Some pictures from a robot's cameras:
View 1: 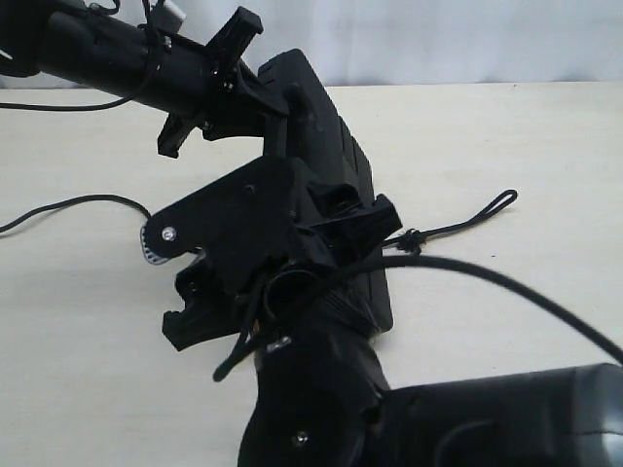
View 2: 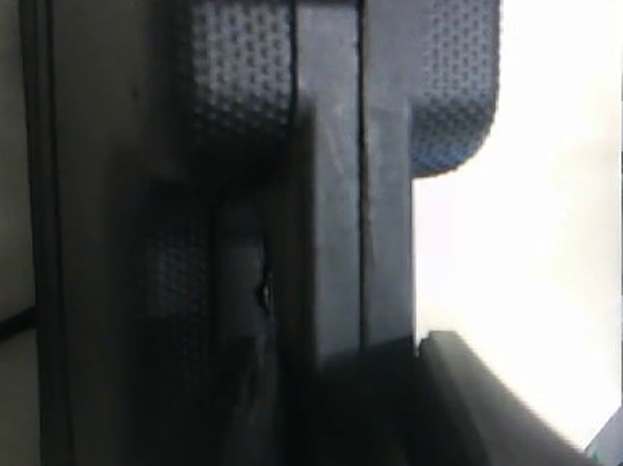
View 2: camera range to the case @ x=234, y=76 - 93 millimetres.
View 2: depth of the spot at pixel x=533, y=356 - 581 millimetres.
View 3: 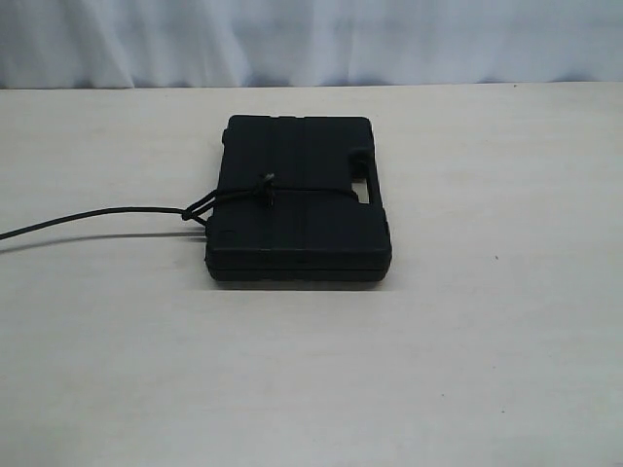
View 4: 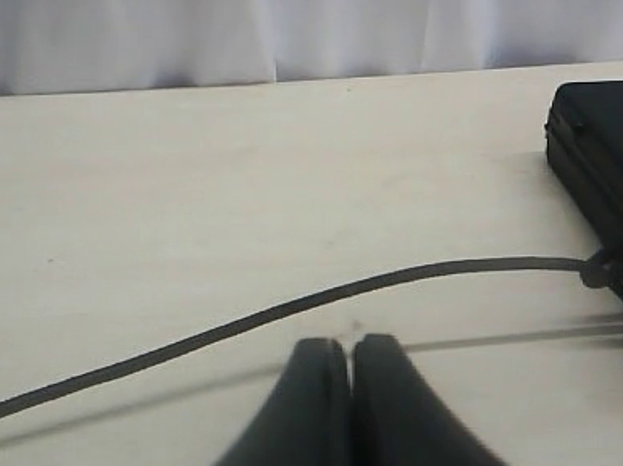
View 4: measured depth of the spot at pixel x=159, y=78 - 668 millimetres.
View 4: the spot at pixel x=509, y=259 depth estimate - 453 millimetres.
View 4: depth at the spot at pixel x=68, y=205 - 517 millimetres.
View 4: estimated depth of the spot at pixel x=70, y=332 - 412 millimetres.
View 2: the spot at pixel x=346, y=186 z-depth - 99 millimetres.
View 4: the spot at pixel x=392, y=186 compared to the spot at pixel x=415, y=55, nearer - The spot at pixel x=392, y=186.
